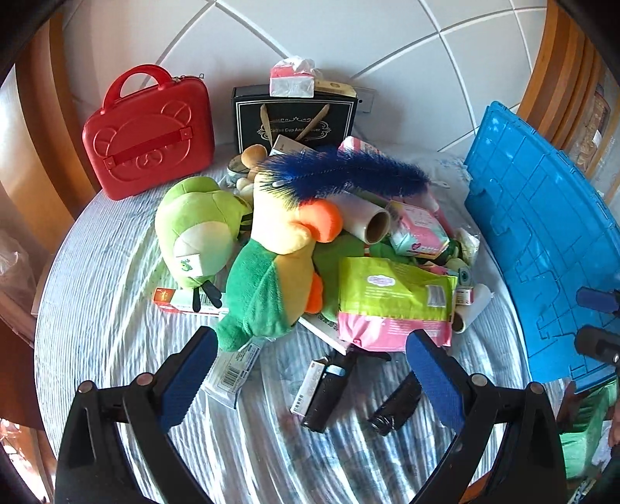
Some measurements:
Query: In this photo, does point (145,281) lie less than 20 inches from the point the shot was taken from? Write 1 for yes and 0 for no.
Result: 1
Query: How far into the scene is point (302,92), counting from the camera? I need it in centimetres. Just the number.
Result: 38.2
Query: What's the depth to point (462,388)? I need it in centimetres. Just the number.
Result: 6.2
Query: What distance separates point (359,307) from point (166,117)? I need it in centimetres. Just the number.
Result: 48.7
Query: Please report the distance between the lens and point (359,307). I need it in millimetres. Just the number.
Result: 251
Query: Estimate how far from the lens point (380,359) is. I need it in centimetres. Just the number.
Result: 31.6
